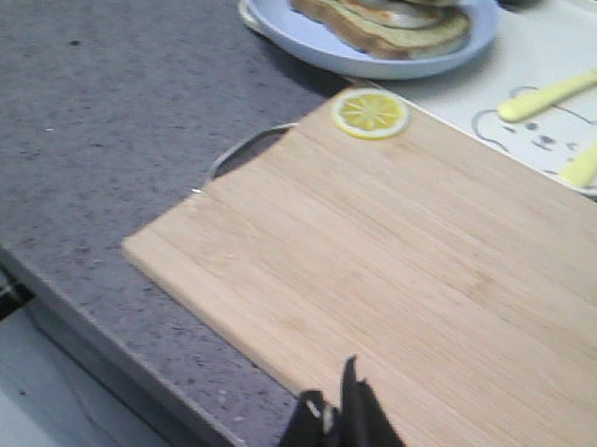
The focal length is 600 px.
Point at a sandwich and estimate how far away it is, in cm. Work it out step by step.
Location: (388, 24)
Endpoints: (325, 25), (469, 25)
Size in the image = 469 − 325 = 144 px
Physical size ≈ 12.4 cm
Distance from the camera = focal length × physical size ÷ size in the image = 600 × 12.4 ÷ 144 = 51.7 cm
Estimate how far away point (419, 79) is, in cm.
51.4
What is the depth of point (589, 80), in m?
0.514
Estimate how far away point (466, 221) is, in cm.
39.7
